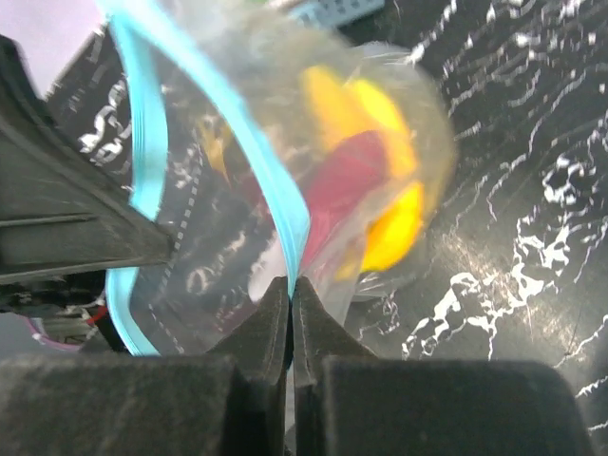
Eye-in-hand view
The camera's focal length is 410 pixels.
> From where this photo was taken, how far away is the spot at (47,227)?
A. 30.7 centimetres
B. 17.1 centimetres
B
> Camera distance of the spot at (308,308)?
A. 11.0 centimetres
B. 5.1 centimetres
A
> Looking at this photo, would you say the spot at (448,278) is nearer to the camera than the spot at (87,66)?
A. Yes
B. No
A
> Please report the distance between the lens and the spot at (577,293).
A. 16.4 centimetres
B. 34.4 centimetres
B
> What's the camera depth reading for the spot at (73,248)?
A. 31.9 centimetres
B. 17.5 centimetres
B
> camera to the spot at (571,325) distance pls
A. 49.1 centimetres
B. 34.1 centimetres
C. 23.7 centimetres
B
